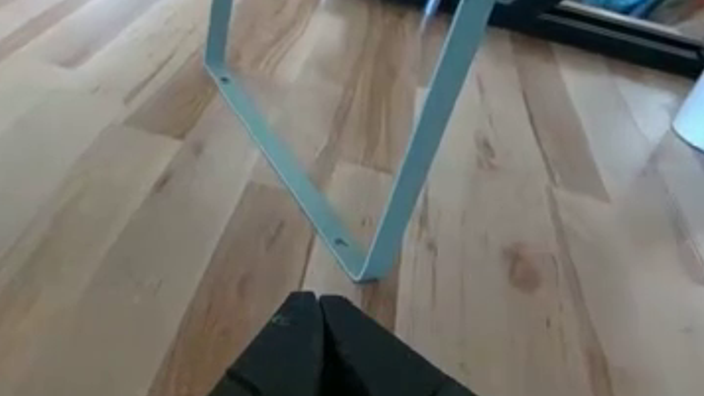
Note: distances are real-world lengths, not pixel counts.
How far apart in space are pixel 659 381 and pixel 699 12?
75.31 inches

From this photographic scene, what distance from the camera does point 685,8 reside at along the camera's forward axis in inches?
76.25

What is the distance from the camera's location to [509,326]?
310 mm

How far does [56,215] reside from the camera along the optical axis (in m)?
0.281

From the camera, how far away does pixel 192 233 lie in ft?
0.978

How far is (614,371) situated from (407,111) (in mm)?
232

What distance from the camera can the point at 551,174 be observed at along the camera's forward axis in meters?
0.448

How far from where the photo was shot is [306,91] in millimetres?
454

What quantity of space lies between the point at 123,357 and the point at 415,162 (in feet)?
0.456

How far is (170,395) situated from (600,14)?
0.680 m

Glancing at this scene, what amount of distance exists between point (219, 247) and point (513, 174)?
0.219 meters

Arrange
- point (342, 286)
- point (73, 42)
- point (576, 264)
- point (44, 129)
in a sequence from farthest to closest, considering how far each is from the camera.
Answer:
point (73, 42)
point (576, 264)
point (44, 129)
point (342, 286)

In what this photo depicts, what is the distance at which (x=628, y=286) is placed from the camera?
364mm

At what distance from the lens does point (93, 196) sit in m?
0.300

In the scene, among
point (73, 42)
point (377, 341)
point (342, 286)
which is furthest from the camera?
point (73, 42)

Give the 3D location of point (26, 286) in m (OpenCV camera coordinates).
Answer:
(-0.132, 0.036, 0.242)

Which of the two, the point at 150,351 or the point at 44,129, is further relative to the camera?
the point at 44,129

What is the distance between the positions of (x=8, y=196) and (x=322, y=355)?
25.6 cm

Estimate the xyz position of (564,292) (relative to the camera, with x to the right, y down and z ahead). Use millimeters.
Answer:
(107, 49, 345)

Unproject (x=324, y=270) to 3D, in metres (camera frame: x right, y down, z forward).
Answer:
(-0.014, 0.035, 0.304)

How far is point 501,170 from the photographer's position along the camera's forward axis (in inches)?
17.13

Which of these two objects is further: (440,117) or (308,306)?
(440,117)

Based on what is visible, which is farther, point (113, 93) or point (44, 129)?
point (113, 93)
